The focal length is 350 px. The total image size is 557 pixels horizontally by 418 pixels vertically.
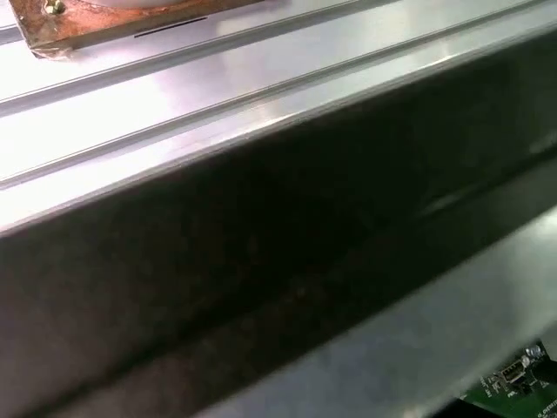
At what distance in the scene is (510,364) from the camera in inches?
6.86

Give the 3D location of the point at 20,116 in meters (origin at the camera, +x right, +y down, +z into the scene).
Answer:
(-0.132, -0.050, 0.176)

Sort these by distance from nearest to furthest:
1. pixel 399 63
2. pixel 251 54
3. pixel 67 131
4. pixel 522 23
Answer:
pixel 67 131 < pixel 251 54 < pixel 399 63 < pixel 522 23

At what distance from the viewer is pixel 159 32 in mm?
199

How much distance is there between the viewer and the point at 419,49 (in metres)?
0.235

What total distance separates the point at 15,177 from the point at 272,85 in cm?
14.6

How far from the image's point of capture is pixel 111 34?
189 millimetres

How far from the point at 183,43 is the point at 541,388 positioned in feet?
0.922

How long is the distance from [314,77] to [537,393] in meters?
0.220

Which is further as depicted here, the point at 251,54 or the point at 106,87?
the point at 251,54

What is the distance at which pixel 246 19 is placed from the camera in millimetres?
212

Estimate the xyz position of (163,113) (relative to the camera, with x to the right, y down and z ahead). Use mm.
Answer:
(-63, -55, 192)

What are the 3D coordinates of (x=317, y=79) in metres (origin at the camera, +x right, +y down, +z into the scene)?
(0.025, -0.083, 0.216)

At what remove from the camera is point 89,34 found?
0.601 feet

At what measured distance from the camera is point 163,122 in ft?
0.627

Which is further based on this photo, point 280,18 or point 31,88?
point 280,18

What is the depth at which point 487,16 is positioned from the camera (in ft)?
0.830

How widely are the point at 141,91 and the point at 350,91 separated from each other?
12.6 cm

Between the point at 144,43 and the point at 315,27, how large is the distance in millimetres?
107

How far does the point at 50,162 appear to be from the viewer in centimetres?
17.5

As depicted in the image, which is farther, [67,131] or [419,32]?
[419,32]

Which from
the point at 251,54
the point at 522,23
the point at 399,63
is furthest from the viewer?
the point at 522,23

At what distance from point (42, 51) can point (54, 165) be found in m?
0.060
